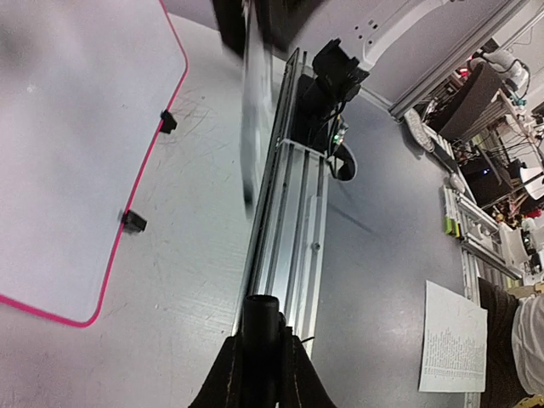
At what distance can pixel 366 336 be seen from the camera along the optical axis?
15.15 inches

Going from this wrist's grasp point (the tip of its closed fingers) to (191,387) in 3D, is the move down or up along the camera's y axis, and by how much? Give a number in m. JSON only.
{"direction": "down", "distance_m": 0.159}

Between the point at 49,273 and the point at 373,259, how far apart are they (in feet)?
1.486

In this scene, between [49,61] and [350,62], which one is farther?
[350,62]

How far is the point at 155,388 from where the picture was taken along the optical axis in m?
0.254

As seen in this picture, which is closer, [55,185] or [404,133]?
[55,185]

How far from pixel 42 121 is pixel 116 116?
4.07 inches

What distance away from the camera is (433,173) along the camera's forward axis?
686mm

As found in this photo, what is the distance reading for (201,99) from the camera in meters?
0.459

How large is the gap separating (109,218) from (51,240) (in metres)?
0.080

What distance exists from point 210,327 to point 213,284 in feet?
0.175

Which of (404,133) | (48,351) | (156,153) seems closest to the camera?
(48,351)

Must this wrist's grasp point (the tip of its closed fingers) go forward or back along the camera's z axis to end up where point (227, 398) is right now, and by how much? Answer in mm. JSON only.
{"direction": "back", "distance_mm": 36}

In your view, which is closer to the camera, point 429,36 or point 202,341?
point 202,341

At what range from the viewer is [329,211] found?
46.0cm

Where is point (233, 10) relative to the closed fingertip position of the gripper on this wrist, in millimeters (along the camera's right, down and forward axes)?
(-12, -121, -3)

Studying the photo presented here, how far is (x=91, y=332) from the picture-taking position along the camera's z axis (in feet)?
0.823

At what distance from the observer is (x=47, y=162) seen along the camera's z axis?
0.193 metres

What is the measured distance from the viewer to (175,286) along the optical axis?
0.316 m

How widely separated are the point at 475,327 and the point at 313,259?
489mm

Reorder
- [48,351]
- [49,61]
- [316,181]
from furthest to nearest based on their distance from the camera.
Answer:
1. [316,181]
2. [48,351]
3. [49,61]

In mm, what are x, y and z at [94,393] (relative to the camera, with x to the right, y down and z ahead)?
(-180, 207, 222)

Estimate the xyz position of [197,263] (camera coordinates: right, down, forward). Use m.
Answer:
(-0.082, 0.078, 0.340)

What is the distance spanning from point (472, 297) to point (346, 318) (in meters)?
0.423

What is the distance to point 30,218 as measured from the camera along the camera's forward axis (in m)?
0.176

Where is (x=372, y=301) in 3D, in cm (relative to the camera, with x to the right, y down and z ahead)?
(17.1, 16.3, 41.8)

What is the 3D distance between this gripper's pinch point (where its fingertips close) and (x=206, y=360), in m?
0.247
